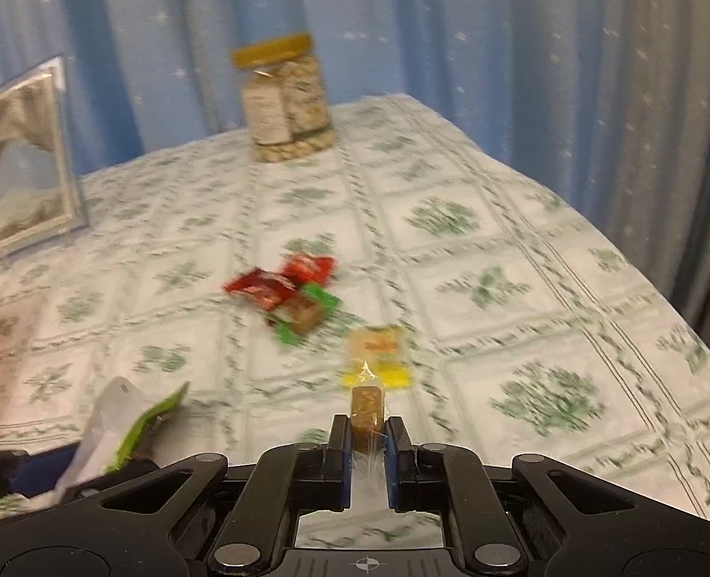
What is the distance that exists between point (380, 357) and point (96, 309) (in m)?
0.24

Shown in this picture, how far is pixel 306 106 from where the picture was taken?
1.512ft

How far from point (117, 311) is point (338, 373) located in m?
0.19

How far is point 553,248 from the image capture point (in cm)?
28.1

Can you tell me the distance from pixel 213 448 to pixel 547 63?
2.681ft

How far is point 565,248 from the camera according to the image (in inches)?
10.99

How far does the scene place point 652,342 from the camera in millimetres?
200

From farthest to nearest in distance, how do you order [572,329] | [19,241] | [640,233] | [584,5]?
[640,233], [584,5], [19,241], [572,329]

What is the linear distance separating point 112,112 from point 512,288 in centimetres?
75.6

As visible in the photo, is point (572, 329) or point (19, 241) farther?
point (19, 241)

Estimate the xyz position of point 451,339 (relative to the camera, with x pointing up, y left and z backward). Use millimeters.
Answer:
(-27, -51, -232)

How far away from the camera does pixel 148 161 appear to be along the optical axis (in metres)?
0.63

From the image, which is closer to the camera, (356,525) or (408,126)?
(356,525)

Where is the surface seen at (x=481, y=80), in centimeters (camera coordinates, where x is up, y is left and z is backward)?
(41.0, -24.2, -77.6)

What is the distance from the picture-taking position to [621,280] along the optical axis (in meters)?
0.24

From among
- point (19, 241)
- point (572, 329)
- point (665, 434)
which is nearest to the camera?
point (665, 434)

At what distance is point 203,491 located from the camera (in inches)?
2.90

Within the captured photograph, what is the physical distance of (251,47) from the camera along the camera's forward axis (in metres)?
0.45

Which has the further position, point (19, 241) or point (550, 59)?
point (550, 59)

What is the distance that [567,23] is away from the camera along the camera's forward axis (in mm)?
619

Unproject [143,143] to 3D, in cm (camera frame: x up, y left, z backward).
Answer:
(25.5, 36.4, -67.6)

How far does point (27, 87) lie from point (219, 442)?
0.49m

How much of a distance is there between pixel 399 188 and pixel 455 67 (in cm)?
53.2
